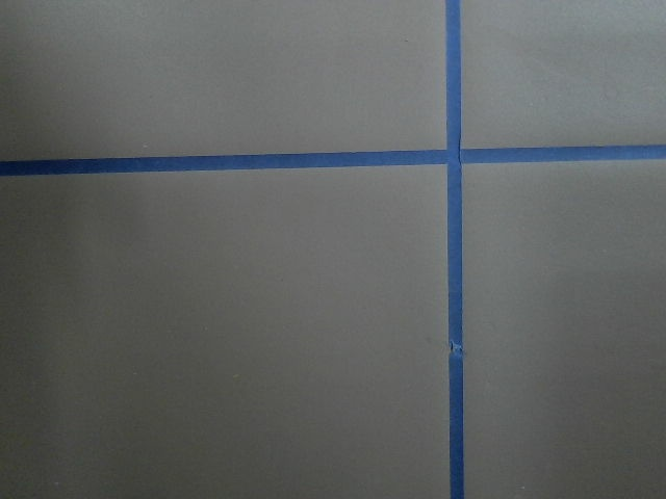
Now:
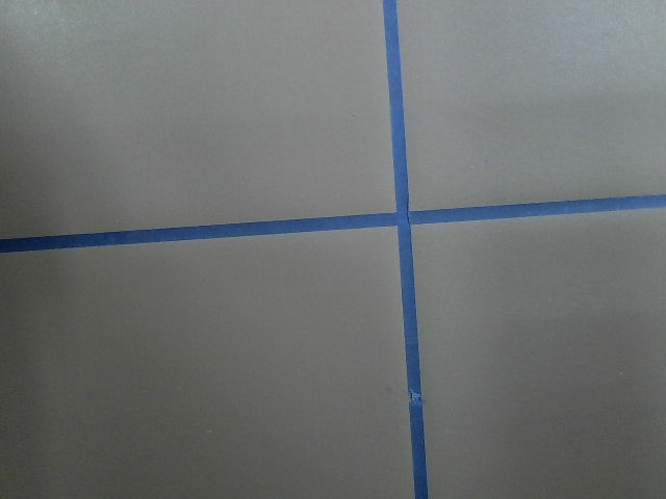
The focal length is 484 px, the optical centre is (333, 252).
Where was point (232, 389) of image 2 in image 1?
[262, 332]
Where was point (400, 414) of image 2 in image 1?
[438, 366]
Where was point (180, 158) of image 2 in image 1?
[215, 80]
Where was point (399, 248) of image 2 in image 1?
[447, 189]
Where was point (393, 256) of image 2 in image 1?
[441, 197]
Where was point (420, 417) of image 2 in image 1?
[460, 370]
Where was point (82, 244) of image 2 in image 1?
[106, 170]
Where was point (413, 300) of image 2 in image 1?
[459, 246]
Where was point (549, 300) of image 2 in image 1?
[605, 252]
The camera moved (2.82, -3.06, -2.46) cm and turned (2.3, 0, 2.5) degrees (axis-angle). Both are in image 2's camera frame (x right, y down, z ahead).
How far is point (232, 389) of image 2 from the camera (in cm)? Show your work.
Match in image 1: (262, 332)
Lens distortion: small
With the camera's turn undone = (262, 332) rotated by (-2.3, 0, -2.5) degrees = (265, 355)
Disparity in y = 355 − 389 = -34 px
Pixels from centre = 355 − 252 = 103 px
Depth = (focal length × move down − pixels from centre × move ahead) / disparity = (484 × (-3.06) − 103 × (-2.46)) / (-34) = (-1481.04 − (-253.38)) / (-34) = -1227.66 / (-34) = 36.1 cm
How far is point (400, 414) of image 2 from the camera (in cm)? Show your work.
Match in image 1: (438, 366)
Lens distortion: small
With the camera's turn undone = (438, 366) rotated by (-2.3, 0, -2.5) degrees = (444, 382)
Disparity in x = 444 − 400 = 44 px
Pixels from centre = 444 − 333 = 111 px
Depth = (focal length × move right − pixels from centre × move ahead) / disparity = (484 × 2.82 − 111 × (-2.46)) / 44 = (1364.88 − (-273.06)) / 44 = 1637.94 / 44 = 37.2 cm
